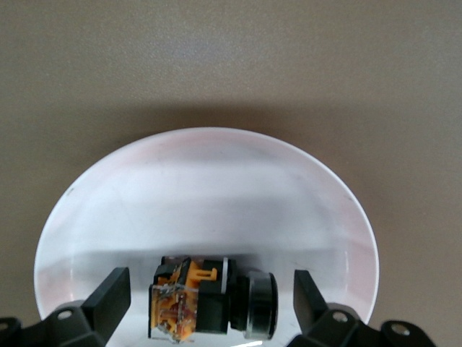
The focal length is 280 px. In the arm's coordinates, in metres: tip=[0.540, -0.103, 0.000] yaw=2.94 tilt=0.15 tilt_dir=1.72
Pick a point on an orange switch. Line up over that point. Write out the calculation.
Orange switch: at (209, 296)
Spot straight below the gripper: (214, 276)
Error right in the picture ~ -0.002 m
Error up in the picture ~ 0.005 m (as if seen from straight overhead; perspective puts the point's pixel below the landing spot)
Picture right, in the arm's axes = (cos(yaw), sin(yaw)) = (cos(2.94), sin(2.94)) = (-0.980, 0.200)
Picture up, in the arm's axes = (-sin(yaw), cos(yaw)) = (-0.200, -0.980)
Move = error right * picture right + error up * picture up = -0.002 * (-0.980, 0.200) + 0.005 * (-0.200, -0.980) = (0.001, -0.005) m
New position = tip + move = (0.540, -0.103) + (0.001, -0.005) = (0.541, -0.108) m
Length of the move = sqrt(0.001**2 + (-0.005)**2) = 0.005 m
Lined up already (within 0.02 m)? 0.005 < 0.02, so yes
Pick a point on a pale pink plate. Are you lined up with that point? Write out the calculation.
Pale pink plate: at (209, 181)
Spot straight below the gripper: (214, 276)
Error right in the picture ~ -0.001 m
Error up in the picture ~ 0.058 m
Picture right, in the arm's axes = (cos(yaw), sin(yaw)) = (cos(2.94), sin(2.94)) = (-0.980, 0.200)
Picture up, in the arm's axes = (-sin(yaw), cos(yaw)) = (-0.200, -0.980)
Move = error right * picture right + error up * picture up = -0.001 * (-0.980, 0.200) + 0.058 * (-0.200, -0.980) = (-0.011, -0.057) m
New position = tip + move = (0.540, -0.103) + (-0.011, -0.057) = (0.529, -0.160) m
Length of the move = sqrt((-0.011)**2 + (-0.057)**2) = 0.058 m
Lined up (within 0.02 m)? 0.058 >= 0.02, so no
